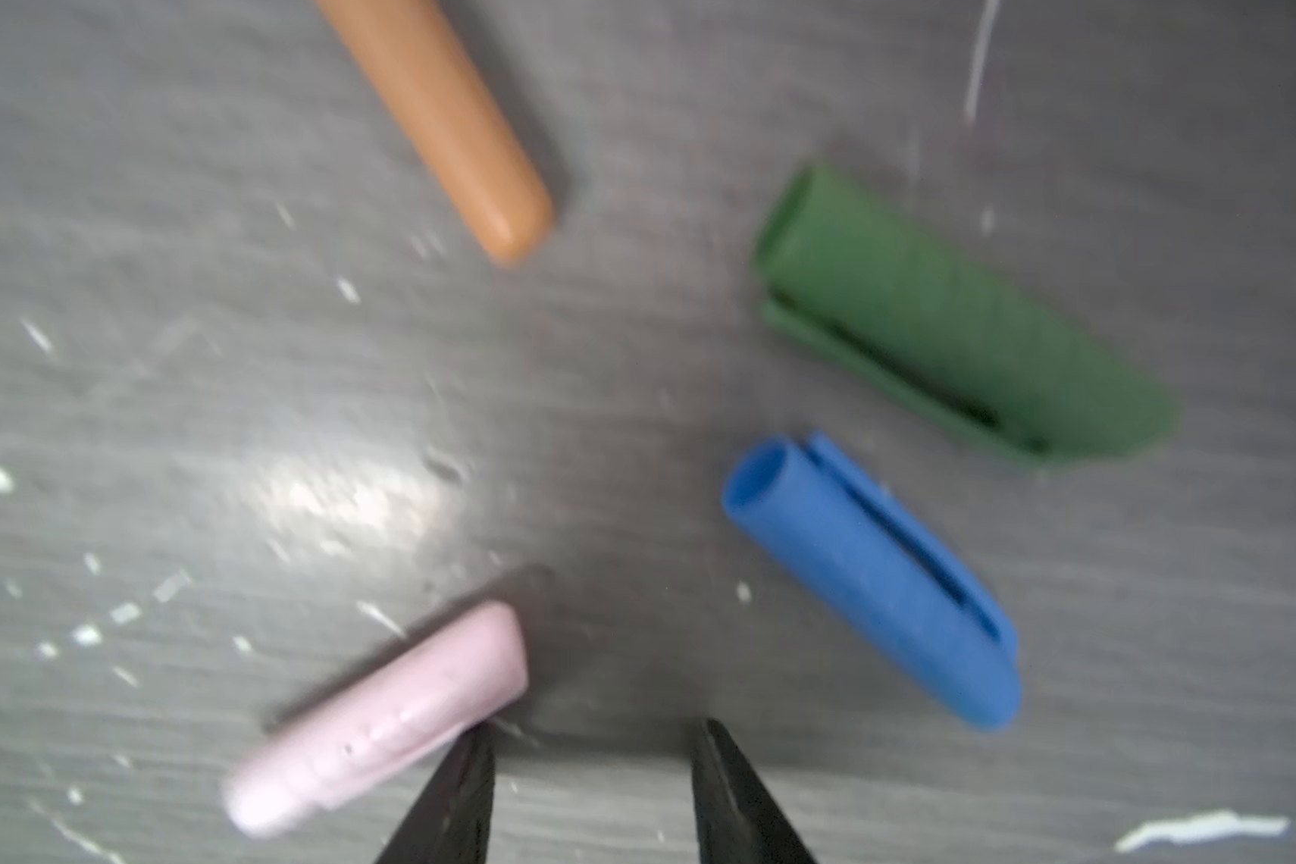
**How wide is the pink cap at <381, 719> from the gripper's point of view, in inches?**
My estimate is 0.7in.

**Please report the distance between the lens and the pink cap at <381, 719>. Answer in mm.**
It's roughly 85mm from the lens.

